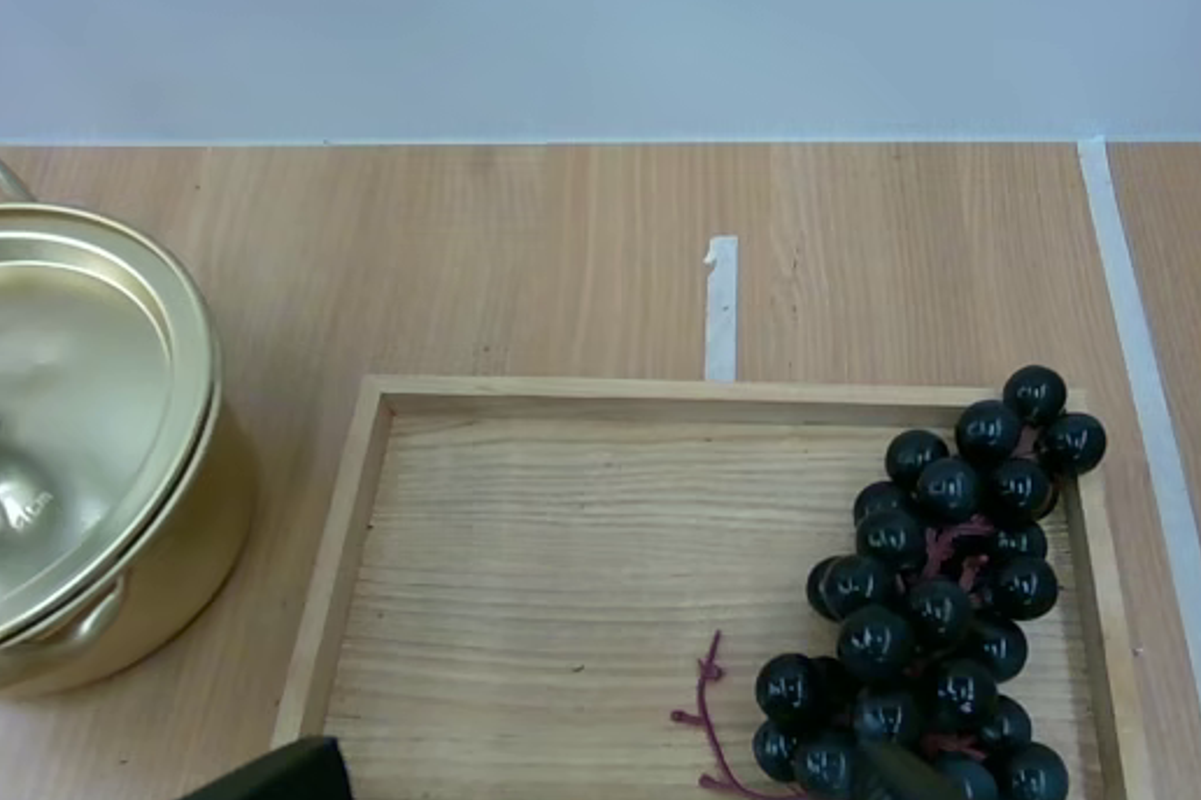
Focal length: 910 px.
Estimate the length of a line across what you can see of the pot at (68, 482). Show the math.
Actual span ≈ 15.3 cm
Edge pixels: (104, 217), (104, 677)
Apparent span = 677 - 217 = 460 px
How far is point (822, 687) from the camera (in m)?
0.254
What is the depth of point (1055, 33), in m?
0.359
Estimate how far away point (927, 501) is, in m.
0.274
